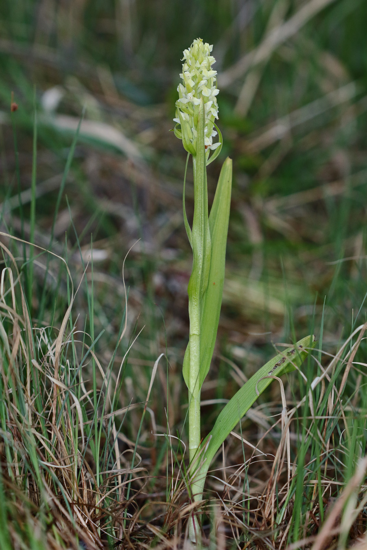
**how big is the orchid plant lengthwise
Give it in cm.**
Roughly 29.7 cm.

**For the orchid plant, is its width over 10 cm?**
No

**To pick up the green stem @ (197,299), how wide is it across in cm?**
Somewhere near 0.6 cm.

